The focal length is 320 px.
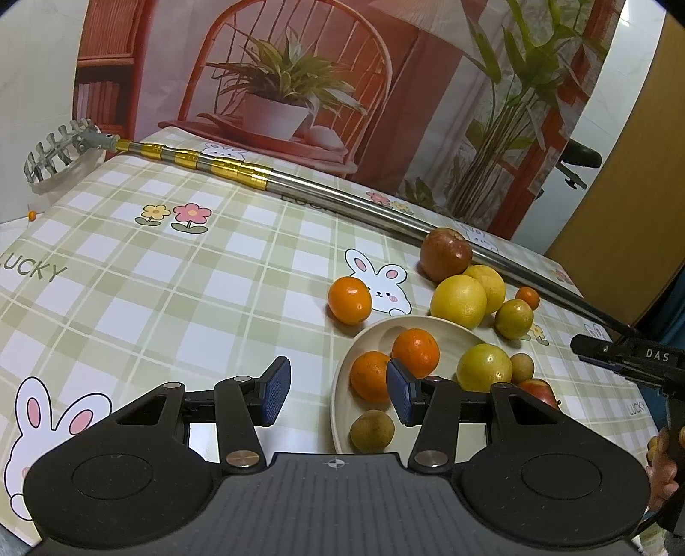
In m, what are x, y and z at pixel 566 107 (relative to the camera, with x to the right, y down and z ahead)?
(0.589, -0.465, 0.556)

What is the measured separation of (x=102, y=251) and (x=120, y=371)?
0.122 meters

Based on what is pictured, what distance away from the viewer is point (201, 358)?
19.4cm

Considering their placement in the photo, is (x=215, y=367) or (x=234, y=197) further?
(x=234, y=197)

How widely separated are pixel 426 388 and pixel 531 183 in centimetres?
84.5

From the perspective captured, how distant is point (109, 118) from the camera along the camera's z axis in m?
0.518

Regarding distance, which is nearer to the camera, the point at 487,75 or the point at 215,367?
the point at 215,367

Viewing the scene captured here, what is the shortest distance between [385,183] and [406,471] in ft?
2.403

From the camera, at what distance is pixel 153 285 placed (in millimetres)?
220

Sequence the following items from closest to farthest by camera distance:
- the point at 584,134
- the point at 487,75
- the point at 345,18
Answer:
the point at 345,18 < the point at 487,75 < the point at 584,134

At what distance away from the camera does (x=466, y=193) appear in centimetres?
73.6

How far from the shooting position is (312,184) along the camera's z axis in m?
0.384

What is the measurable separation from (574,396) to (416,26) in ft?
2.279

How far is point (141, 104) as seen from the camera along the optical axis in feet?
1.705

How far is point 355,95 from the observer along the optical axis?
573 millimetres

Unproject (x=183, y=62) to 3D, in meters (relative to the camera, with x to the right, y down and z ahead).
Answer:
(-0.316, -0.467, 0.477)

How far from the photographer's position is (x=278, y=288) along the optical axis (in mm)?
269

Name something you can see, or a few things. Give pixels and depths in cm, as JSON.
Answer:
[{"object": "metal pole", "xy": [351, 203], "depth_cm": 39.1}, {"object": "yellow citrus", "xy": [458, 302], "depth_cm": 27.7}]
